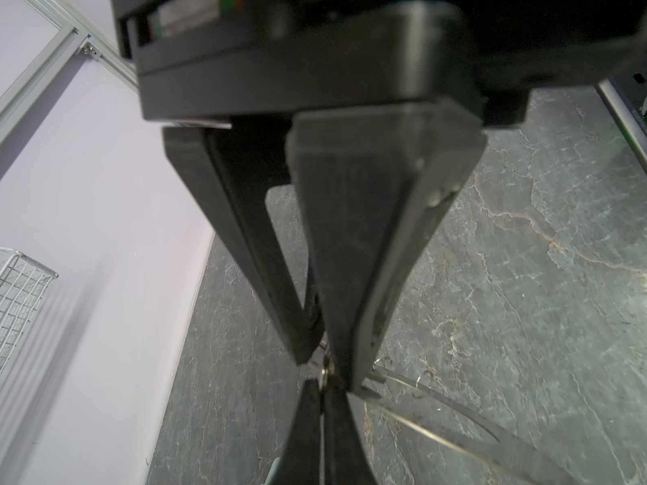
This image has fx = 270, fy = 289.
Is it point [98, 432] or point [538, 273] that's closer to the camera? point [538, 273]
Now determine: point [128, 278] or point [631, 406], which is farther from the camera? point [128, 278]
Which object has the greater depth, point [233, 414] or point [536, 144]? point [233, 414]
Point [197, 463] from point [233, 414], distance? Round it. 9 centimetres
